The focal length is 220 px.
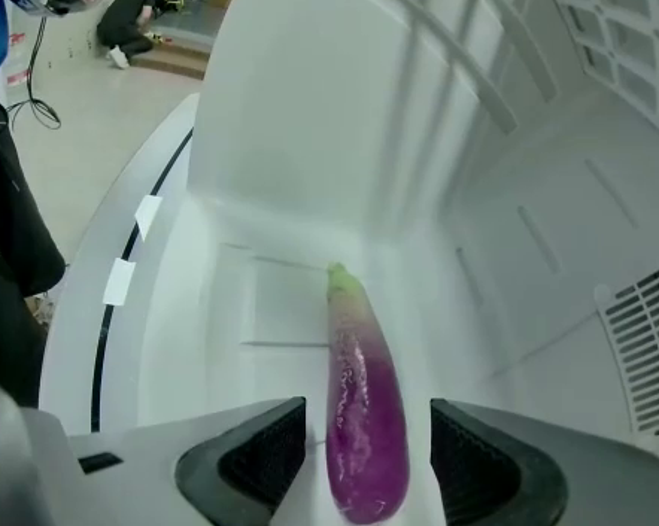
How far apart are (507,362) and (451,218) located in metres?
0.12

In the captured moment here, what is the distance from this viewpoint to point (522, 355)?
0.10m

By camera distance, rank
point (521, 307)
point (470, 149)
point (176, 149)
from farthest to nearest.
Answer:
point (176, 149)
point (470, 149)
point (521, 307)

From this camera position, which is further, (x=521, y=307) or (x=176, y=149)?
(x=176, y=149)

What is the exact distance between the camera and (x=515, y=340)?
112 millimetres

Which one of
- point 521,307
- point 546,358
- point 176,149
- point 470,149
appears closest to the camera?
point 546,358

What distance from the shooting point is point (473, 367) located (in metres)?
0.13

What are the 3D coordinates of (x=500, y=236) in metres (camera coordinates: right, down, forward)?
(0.121, -0.023, 0.135)

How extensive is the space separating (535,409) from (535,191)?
146mm

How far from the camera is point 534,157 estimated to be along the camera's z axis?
0.11 m

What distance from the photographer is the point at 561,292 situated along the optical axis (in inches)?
3.64

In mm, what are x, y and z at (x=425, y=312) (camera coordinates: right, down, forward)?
(80, 40, 173)

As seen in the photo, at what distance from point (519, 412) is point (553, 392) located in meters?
0.03

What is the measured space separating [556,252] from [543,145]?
7.8 cm

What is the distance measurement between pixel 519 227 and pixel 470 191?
0.166 feet

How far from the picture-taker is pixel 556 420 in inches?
2.84

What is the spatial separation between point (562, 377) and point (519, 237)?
0.315 ft

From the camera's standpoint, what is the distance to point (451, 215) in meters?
0.17

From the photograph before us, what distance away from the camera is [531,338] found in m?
0.10

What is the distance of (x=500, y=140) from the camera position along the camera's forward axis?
13.1 centimetres

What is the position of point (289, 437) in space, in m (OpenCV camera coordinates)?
(-0.018, 0.068, 0.074)

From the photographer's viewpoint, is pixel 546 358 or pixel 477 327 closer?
pixel 546 358
